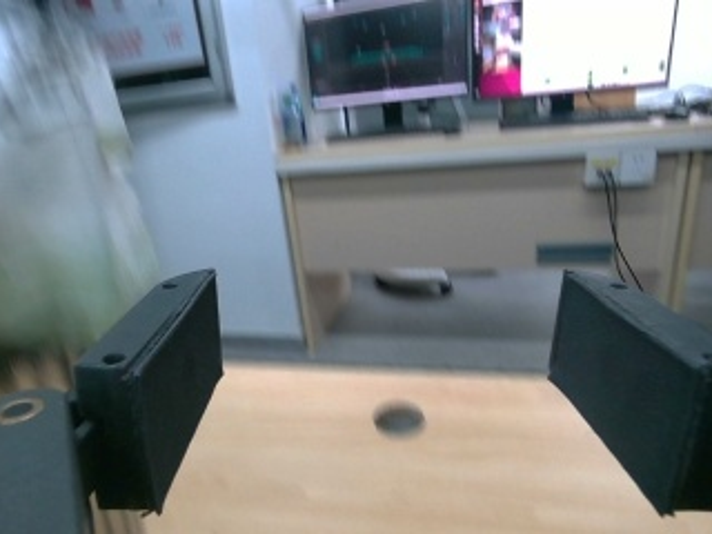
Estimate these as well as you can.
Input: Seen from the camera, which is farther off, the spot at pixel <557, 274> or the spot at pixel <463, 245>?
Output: I'd go with the spot at pixel <557, 274>.
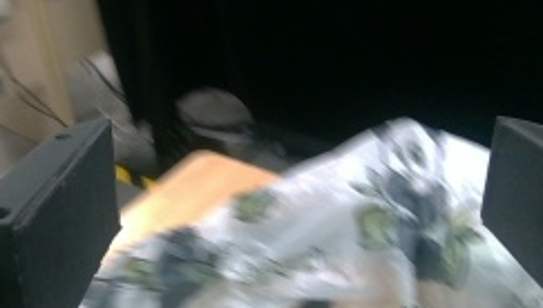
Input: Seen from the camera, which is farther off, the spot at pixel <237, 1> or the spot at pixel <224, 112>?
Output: I'd go with the spot at pixel <224, 112>.
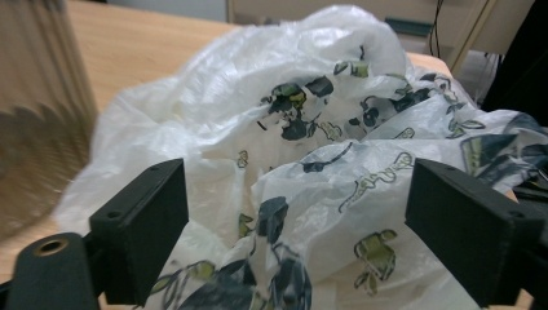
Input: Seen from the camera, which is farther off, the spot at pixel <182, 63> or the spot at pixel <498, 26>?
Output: I'd go with the spot at pixel <498, 26>.
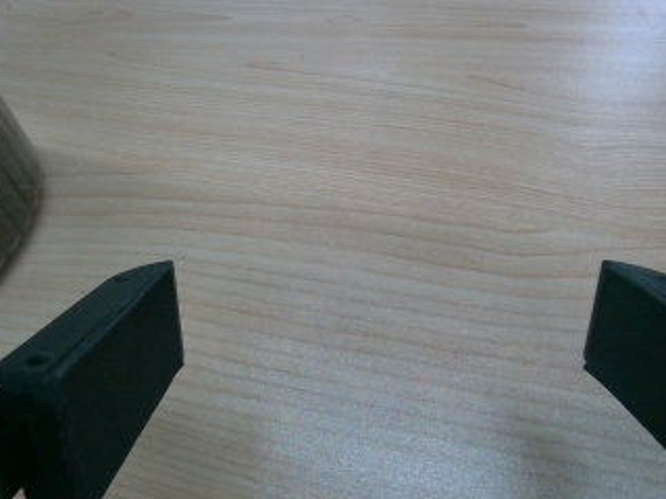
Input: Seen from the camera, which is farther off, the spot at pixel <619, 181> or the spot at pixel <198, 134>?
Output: I'd go with the spot at pixel <198, 134>.
